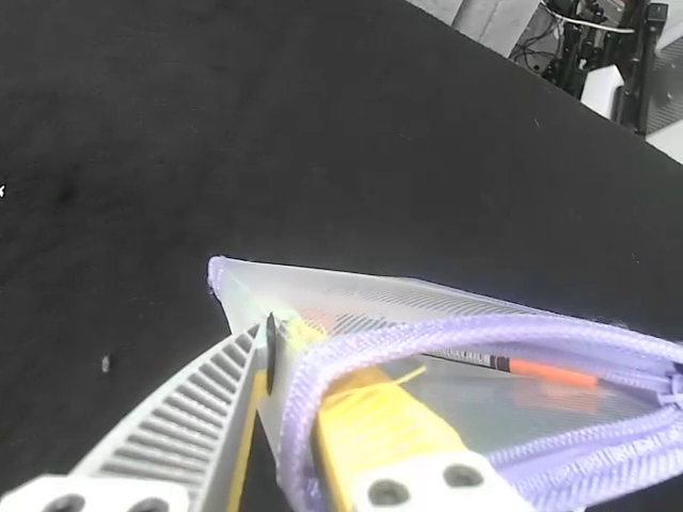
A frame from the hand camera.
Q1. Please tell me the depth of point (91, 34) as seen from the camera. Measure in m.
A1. 0.332

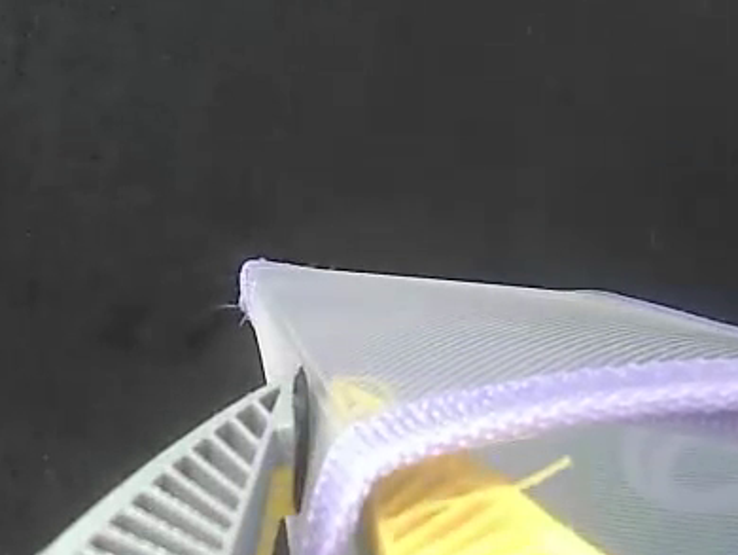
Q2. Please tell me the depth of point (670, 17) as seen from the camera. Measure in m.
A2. 0.333

